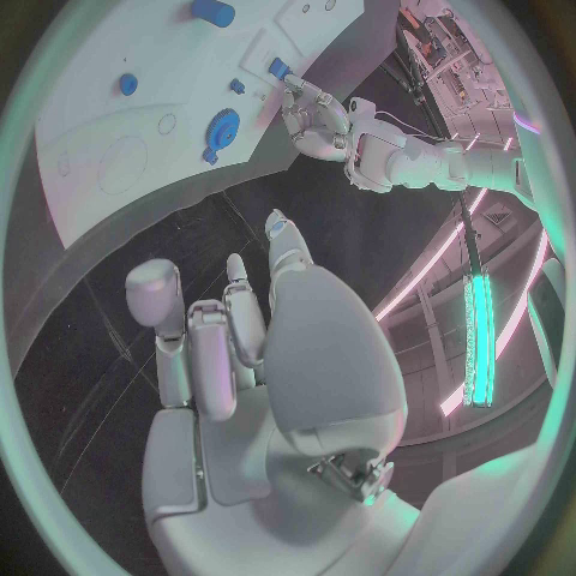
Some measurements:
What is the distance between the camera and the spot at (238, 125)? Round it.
Maybe 8in.
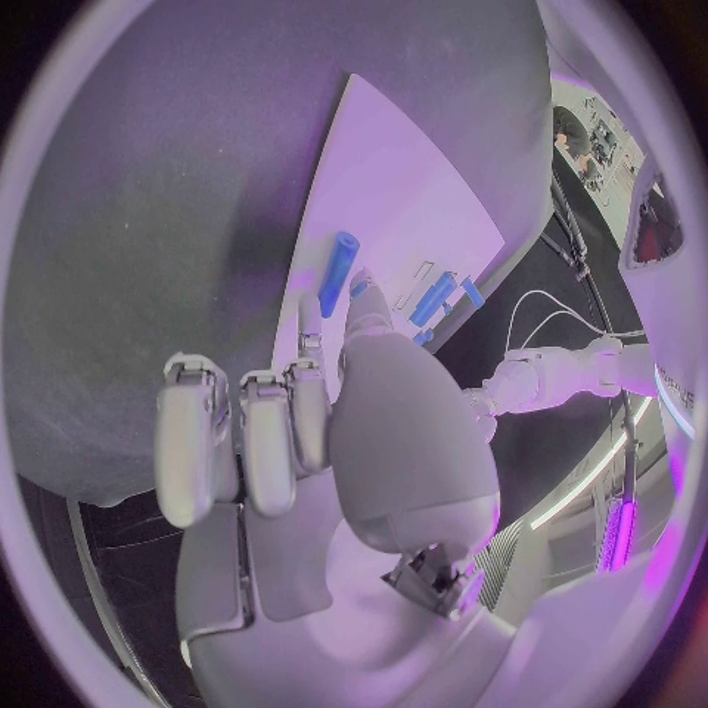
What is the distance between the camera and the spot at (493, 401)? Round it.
Maybe 13in.
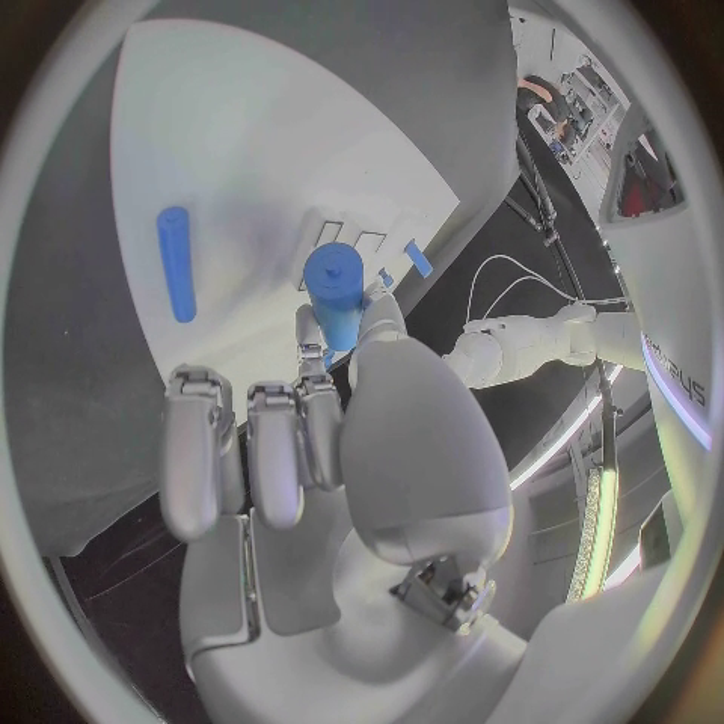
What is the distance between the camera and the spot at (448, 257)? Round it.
Maybe 21in.
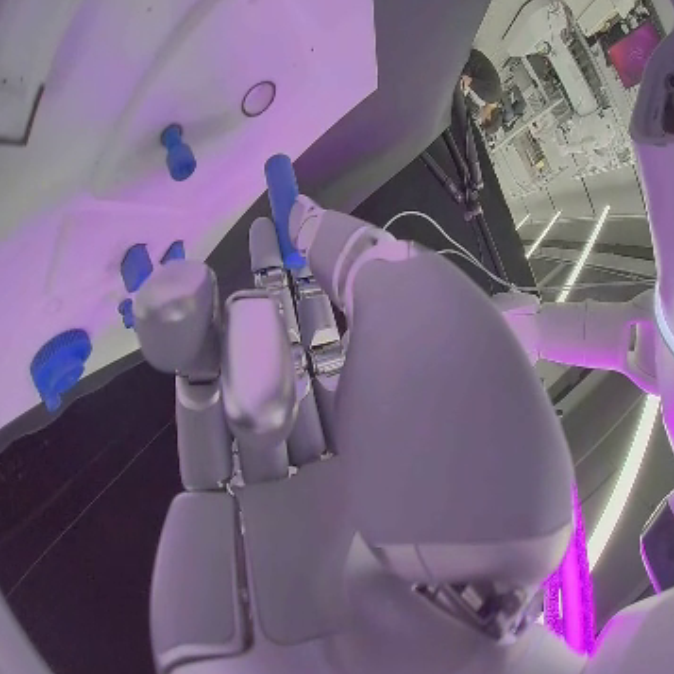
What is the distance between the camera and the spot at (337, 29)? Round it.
Maybe 4in.
